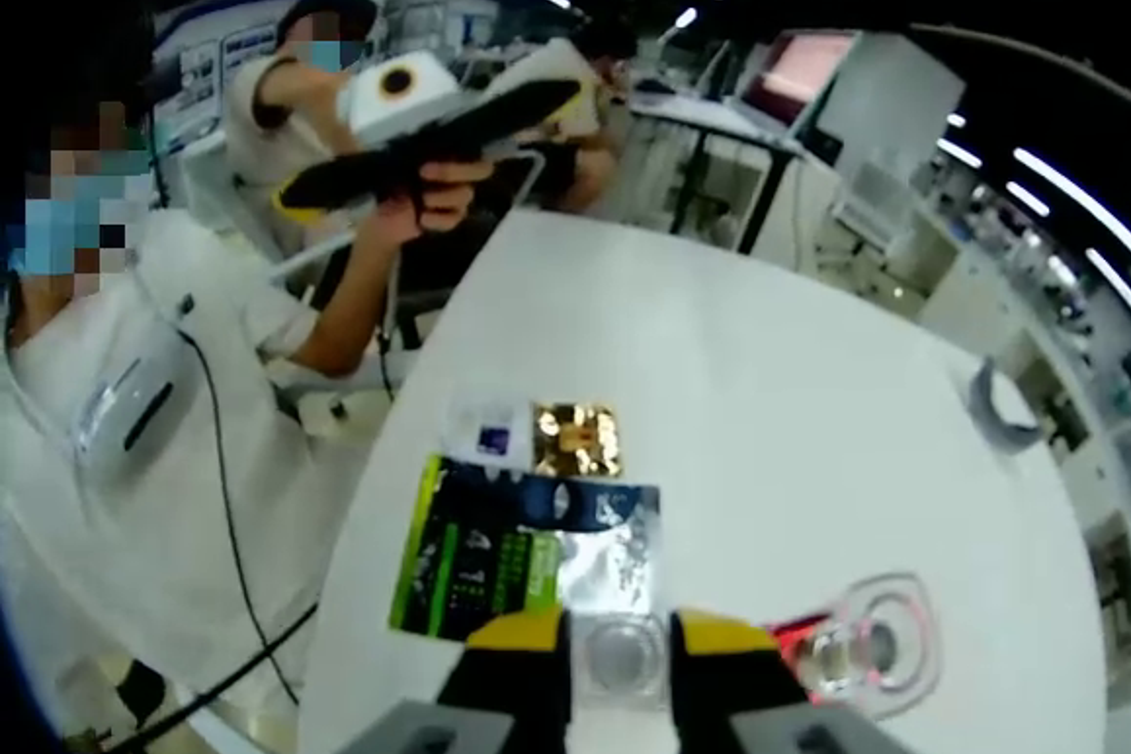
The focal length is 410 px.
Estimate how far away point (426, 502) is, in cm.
23.3
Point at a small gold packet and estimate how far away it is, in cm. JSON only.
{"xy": [575, 434], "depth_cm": 29.0}
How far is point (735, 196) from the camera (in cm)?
170.5
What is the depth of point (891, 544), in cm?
30.1
